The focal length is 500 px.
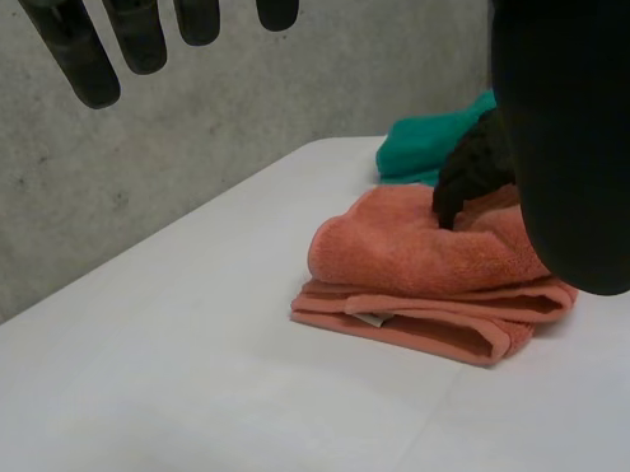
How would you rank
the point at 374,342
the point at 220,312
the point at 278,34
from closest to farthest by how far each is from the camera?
the point at 374,342 → the point at 220,312 → the point at 278,34

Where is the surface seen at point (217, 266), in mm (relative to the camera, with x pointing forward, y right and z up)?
(600, -118, -37)

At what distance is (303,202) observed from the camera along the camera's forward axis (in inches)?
28.11

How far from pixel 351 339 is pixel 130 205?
46.5cm

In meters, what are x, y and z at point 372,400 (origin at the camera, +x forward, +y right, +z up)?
(0.346, 0.039, -0.112)

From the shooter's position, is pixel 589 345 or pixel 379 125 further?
pixel 379 125

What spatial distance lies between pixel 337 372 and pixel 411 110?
1.059 metres

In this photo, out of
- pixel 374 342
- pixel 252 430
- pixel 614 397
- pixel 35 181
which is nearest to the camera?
pixel 614 397

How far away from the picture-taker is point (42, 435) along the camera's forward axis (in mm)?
398

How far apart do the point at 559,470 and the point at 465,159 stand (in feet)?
0.734

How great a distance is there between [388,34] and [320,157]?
1.596ft

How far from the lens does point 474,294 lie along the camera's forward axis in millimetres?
379

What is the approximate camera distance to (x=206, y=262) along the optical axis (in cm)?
61.5

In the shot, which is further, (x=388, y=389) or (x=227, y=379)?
(x=227, y=379)

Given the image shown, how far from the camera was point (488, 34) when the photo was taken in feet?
5.335

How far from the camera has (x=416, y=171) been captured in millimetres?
651

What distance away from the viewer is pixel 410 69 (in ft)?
4.232

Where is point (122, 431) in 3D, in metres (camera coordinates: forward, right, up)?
(0.378, -0.147, -0.149)

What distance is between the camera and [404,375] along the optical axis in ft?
1.182

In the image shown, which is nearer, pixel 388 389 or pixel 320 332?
pixel 388 389

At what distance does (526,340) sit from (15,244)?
0.596 metres

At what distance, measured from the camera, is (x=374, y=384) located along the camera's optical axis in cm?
35.9

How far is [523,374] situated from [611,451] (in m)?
0.069
